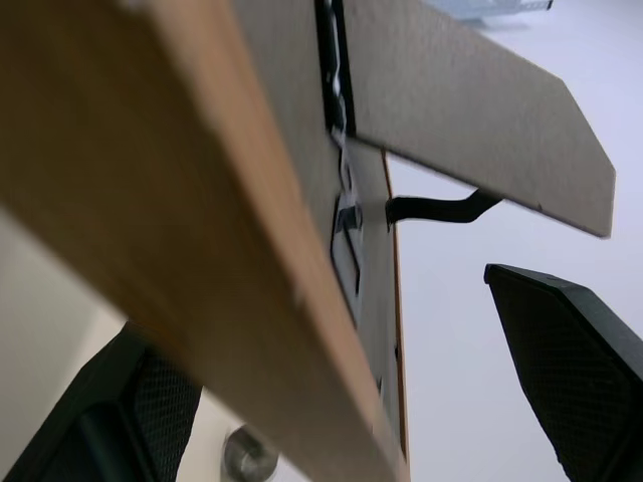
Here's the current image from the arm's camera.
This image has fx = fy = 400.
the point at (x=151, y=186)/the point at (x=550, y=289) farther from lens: The point at (x=550, y=289).
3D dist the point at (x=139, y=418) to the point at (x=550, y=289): 3in.
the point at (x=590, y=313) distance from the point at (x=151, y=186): 3in.
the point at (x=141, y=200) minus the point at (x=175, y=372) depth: -1in.
